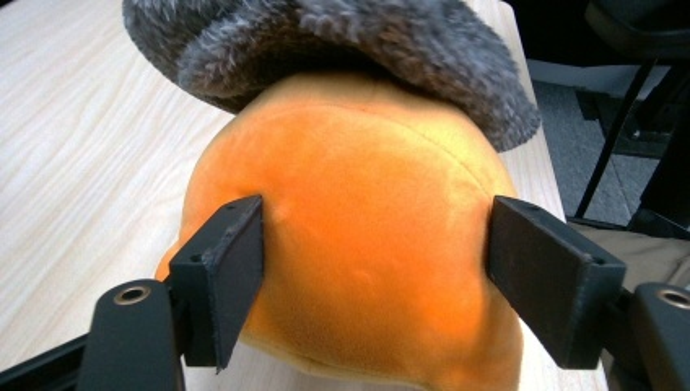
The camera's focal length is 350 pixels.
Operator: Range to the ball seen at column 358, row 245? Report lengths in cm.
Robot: 9
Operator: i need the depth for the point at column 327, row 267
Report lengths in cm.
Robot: 9
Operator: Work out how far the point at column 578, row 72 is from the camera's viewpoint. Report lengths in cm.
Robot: 125
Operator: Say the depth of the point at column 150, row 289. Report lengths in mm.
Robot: 63
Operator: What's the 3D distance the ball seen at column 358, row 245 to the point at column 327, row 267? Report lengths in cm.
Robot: 1
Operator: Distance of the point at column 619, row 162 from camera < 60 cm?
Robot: No.
